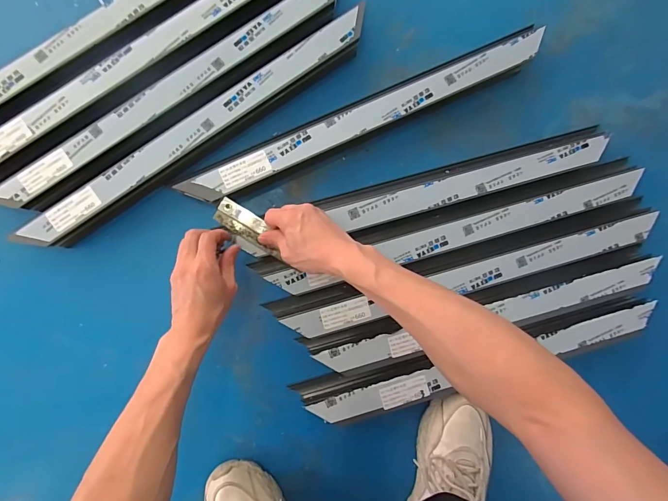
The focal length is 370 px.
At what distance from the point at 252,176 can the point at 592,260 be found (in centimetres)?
53.1

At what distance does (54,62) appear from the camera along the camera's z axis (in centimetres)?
51.4

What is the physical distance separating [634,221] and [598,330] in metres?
0.17

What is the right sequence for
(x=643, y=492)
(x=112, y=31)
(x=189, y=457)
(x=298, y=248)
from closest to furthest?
(x=643, y=492), (x=298, y=248), (x=112, y=31), (x=189, y=457)

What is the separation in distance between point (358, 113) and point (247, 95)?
0.16m

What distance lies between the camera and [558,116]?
596 millimetres

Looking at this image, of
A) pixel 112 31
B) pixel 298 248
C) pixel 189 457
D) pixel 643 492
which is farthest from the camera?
pixel 189 457

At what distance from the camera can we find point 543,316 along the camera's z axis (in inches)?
21.63

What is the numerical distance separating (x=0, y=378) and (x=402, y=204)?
677 mm

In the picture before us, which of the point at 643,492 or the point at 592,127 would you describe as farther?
the point at 592,127

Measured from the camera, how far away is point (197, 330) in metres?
0.43

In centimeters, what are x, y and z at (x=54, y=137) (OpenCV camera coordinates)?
(-38.9, -15.7, 51.3)

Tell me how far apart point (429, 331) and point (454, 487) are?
0.28 meters

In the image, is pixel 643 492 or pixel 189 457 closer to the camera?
pixel 643 492

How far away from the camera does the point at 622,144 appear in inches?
25.61

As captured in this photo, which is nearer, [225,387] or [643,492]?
[643,492]

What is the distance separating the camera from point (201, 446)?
0.57m

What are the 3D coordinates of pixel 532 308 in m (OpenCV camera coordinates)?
(0.293, 0.086, 0.545)

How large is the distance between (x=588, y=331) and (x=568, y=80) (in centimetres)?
40.5

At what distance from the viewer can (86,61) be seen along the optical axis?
1.689ft

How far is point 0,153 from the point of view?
1.657 feet

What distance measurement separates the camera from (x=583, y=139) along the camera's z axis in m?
0.57

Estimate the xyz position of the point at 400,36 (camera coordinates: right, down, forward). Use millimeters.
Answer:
(106, -343, 590)
